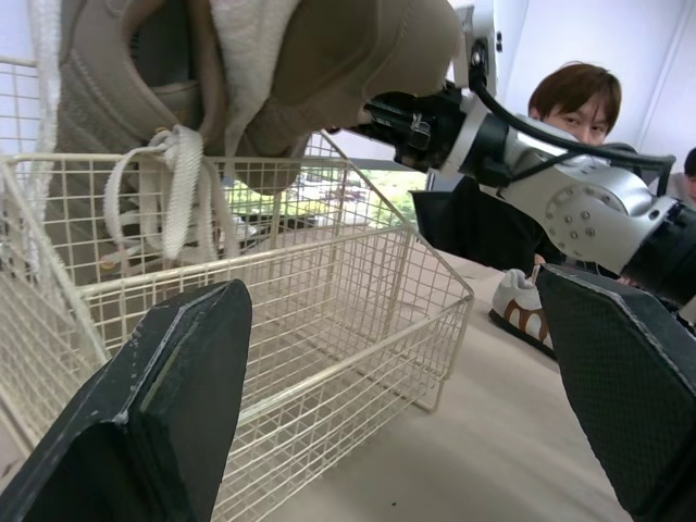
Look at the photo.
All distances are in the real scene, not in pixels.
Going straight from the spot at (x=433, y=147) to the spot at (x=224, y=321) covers 9.1 inches.
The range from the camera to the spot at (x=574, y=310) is 3.3 inches.
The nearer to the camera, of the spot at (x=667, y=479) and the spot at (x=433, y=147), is the spot at (x=667, y=479).
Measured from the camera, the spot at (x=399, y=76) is 8.7 inches away.
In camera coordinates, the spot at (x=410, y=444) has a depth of 12.1 inches.
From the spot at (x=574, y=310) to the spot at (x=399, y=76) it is 6.8 inches.
